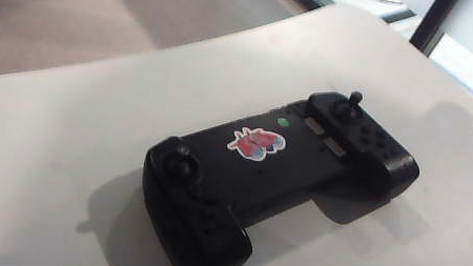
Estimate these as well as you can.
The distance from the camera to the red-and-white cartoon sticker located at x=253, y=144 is 384 mm.
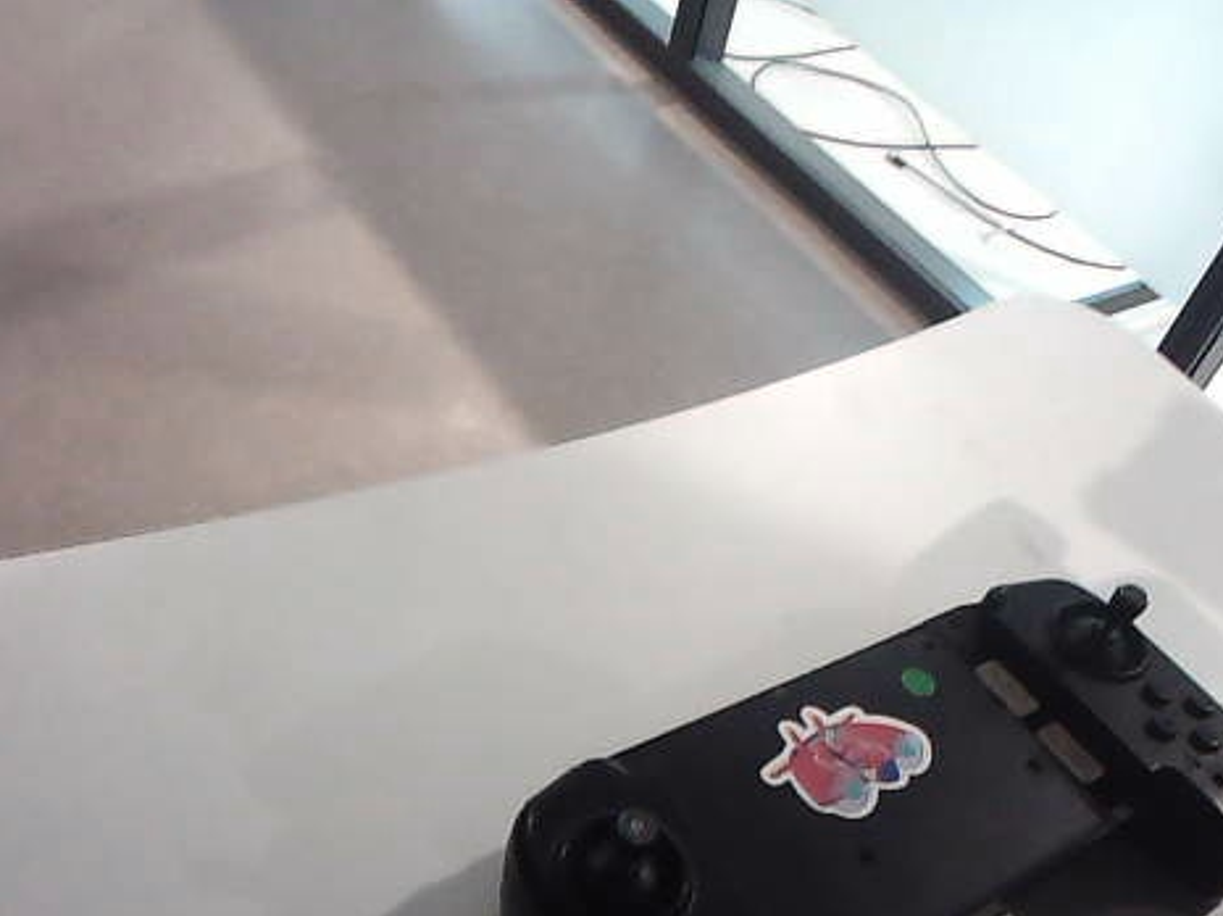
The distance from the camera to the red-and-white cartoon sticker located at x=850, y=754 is 317 mm.
